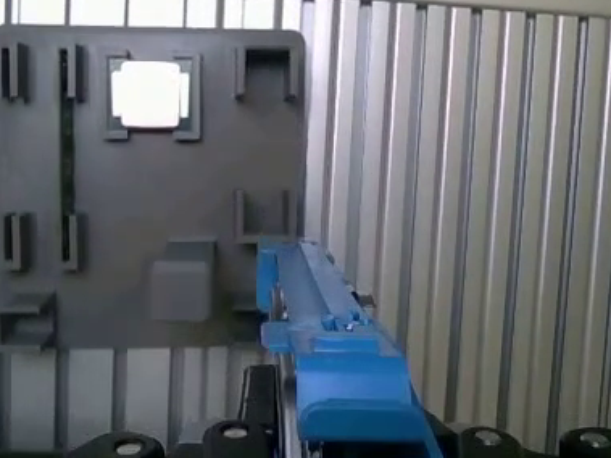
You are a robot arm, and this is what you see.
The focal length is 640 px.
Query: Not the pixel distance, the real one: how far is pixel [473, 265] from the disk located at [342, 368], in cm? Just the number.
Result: 36.7
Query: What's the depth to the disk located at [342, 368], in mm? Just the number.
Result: 115
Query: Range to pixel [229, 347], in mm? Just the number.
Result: 446
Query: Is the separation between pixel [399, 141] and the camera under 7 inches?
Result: no
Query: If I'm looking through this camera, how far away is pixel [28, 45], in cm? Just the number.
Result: 39.9
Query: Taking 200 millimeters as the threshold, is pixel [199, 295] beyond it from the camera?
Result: yes
